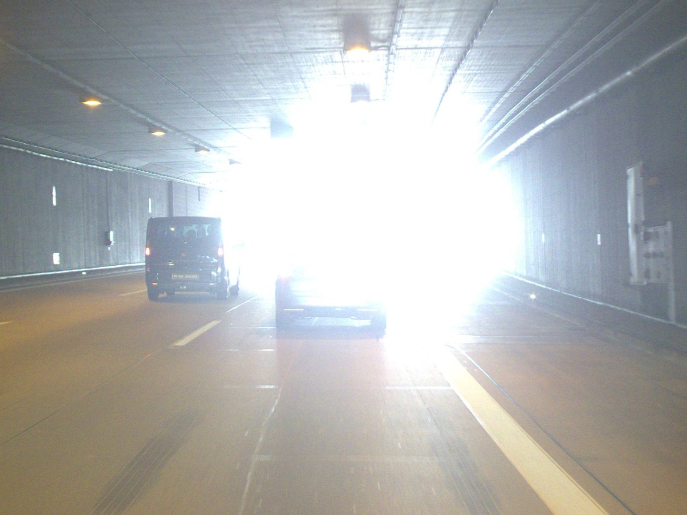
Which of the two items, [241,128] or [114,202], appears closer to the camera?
[241,128]

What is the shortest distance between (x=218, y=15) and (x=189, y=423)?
12768mm

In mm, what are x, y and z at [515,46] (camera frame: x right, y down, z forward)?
(3342, -4059, 29592)

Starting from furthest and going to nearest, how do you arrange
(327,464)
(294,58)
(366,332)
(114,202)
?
(114,202) → (294,58) → (366,332) → (327,464)

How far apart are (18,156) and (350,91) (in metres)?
14.9

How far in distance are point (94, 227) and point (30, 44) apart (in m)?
32.8

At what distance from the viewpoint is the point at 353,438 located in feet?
38.3

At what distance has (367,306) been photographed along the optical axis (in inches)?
902

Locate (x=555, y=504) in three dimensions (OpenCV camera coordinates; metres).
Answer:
(1.24, 1.42, 8.89)

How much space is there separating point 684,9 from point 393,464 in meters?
11.1

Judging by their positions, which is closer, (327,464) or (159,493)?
(159,493)

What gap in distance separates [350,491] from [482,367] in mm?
9345

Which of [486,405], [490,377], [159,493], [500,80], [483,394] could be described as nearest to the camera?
[159,493]

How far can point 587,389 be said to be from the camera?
15.7 m

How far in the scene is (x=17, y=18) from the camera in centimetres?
2411

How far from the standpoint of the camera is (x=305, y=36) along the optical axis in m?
27.2

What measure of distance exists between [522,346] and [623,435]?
9.49m

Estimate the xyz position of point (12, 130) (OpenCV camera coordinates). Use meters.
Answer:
(-9.86, -3.75, 45.28)

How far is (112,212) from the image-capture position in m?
63.1

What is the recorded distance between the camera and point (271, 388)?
15.5 metres

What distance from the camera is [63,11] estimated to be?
920 inches

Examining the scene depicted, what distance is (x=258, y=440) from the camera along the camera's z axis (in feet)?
37.9

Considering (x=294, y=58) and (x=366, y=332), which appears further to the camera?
(x=294, y=58)
